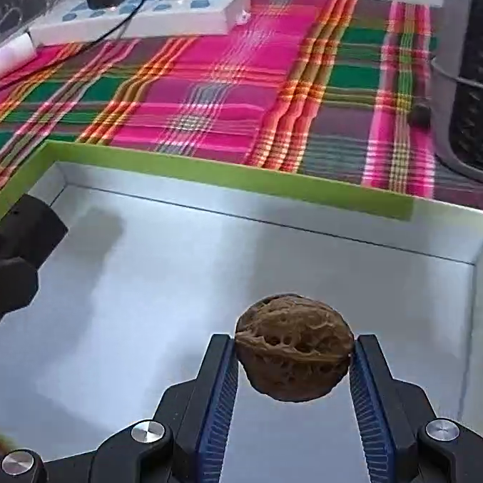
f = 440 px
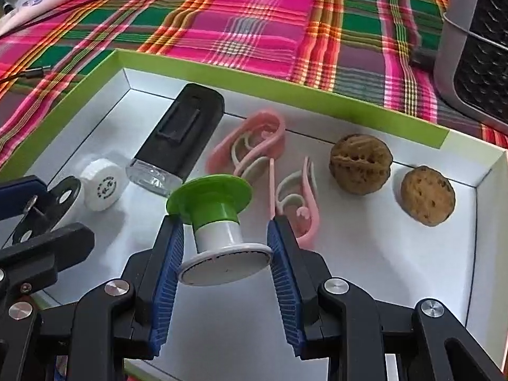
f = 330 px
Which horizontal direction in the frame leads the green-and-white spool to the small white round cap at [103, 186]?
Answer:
Left.
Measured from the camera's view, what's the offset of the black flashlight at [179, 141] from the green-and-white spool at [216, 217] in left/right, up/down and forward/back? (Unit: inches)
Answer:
Left by 0.7 inches, up by 1.0 inches, forward by 2.0 inches.
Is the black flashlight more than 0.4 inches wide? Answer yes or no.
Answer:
Yes.
